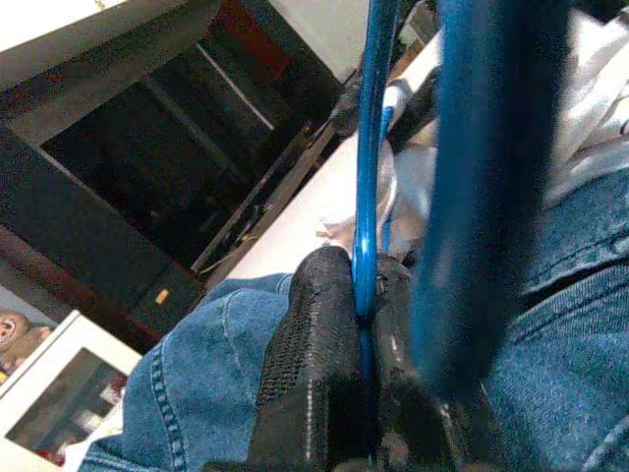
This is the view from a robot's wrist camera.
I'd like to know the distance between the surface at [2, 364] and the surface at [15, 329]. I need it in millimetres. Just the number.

104

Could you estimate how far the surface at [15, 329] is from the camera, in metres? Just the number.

1.260

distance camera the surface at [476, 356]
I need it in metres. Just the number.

0.077

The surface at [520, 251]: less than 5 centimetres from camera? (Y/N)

N

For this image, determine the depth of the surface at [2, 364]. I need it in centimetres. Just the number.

123.1

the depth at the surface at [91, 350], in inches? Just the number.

43.7

